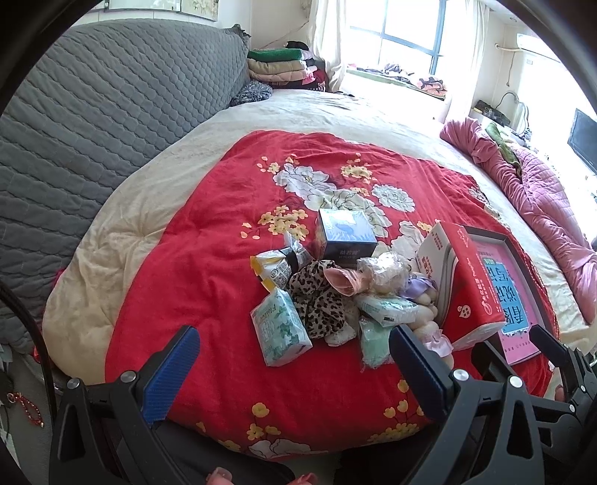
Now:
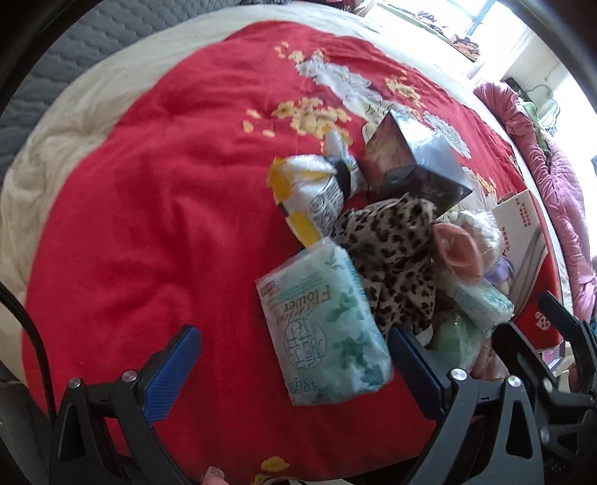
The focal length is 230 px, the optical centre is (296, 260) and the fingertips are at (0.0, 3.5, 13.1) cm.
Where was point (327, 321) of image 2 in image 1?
[274, 318]
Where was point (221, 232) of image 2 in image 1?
[233, 293]
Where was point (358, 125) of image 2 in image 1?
[312, 218]
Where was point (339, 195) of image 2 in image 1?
[287, 267]
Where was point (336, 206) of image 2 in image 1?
[286, 273]
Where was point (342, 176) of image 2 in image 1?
[289, 257]
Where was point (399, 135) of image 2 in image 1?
[322, 226]
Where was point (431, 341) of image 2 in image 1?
[357, 335]
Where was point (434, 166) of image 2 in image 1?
[342, 238]
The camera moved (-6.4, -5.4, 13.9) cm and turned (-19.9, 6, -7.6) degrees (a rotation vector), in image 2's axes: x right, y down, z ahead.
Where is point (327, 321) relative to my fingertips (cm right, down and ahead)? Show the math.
Same point in image 1: (274, 318)
Lens distortion: small
Without the rotation = (274, 318) rotated by (19.9, -6, 7.6) degrees = (248, 232)
Parallax in y = 232 - 321 = -89 px
Pixels from centre = 232 - 260 = -28 px
Depth = (focal length · move down - pixels from centre · move ahead) / parallax = (230 · (-5.4) - (-28) · 13.9) / (-89) = (-1242 - (-389.2)) / (-89) = -852.8 / (-89) = 9.6 cm
Right of the camera = (x - centre x) · depth / focal length = (327 - 296) · 9.6 / 230 = 1.3 cm
Down from the camera = (y - centre y) · depth / focal length = (321 - 260) · 9.6 / 230 = 2.5 cm
Offset = (right, down, depth) - fingertips = (1.3, 2.5, 9.6) - (0.0, 3.5, 13.1) = (1.3, -1.0, -3.5) cm
Between the fingers? maybe
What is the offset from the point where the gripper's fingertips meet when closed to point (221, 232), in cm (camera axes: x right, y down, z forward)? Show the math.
Same point in image 1: (233, 293)
Lens distortion: too large to triangulate
Estimated depth ≈ 14.0 cm
Right of the camera ≈ -4.7 cm
Down from the camera ≈ -1.8 cm
Offset = (right, down, depth) - fingertips = (-4.7, -1.8, 14.0) - (0.0, 3.5, 13.1) = (-4.7, -5.3, 0.9) cm
Between the fingers? no
